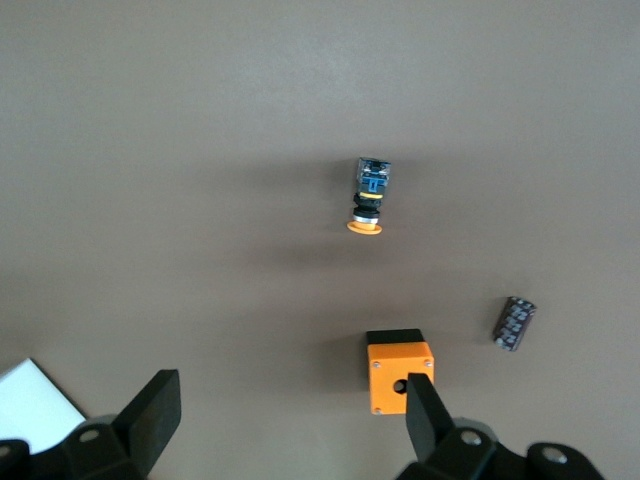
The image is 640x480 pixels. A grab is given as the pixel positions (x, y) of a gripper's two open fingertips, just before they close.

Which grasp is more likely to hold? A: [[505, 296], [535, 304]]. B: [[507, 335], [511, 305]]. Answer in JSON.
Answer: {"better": "A", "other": "too_narrow"}

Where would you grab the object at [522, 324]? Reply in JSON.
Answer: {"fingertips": [[486, 310], [531, 332]]}

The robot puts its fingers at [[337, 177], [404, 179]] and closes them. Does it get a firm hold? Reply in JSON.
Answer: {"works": true}

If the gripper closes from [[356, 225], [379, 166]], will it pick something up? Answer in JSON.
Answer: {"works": false, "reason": "too_narrow"}

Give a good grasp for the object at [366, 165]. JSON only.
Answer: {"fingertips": [[345, 191], [389, 196]]}

